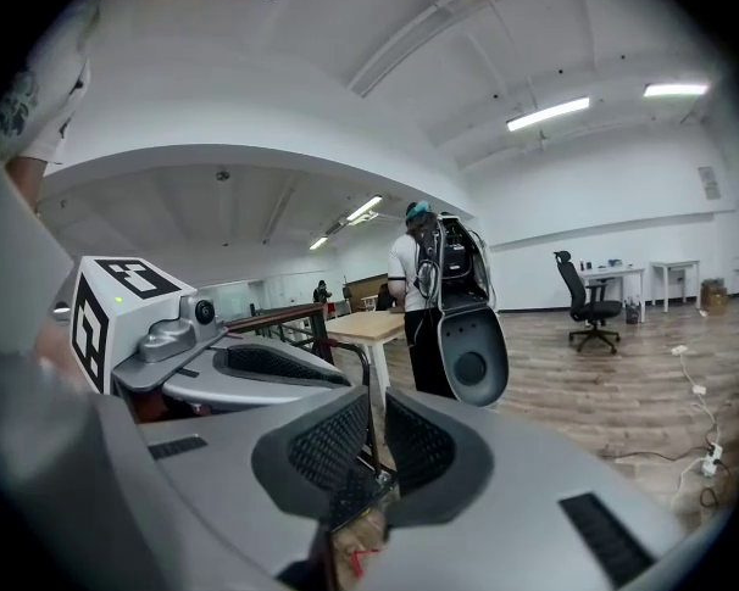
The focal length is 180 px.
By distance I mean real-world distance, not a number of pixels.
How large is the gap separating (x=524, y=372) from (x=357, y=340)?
66.47 inches

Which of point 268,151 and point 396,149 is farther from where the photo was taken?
point 396,149

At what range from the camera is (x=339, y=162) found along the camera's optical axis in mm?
1426

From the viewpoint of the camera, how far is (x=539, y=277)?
2.88 meters

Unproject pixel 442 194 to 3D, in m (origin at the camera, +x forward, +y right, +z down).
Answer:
(2.584, 1.136, -1.598)

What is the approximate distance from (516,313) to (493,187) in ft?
9.00

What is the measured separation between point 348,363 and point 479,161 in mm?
4584

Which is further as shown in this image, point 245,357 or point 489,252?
point 489,252

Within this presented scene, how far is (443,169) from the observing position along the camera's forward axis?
2.76 meters

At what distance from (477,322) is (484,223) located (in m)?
3.75

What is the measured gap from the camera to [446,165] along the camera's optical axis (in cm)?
289.1

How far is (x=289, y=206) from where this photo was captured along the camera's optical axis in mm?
4319

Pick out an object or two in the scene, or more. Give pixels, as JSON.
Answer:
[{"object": "handle", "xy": [354, 558]}]

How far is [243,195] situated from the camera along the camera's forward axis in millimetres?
3506

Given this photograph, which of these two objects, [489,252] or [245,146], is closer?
[245,146]

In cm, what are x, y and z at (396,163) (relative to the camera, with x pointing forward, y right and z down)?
(193.8, 32.6, -158.7)

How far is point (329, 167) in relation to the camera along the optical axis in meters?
1.47

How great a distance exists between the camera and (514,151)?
246.1 cm
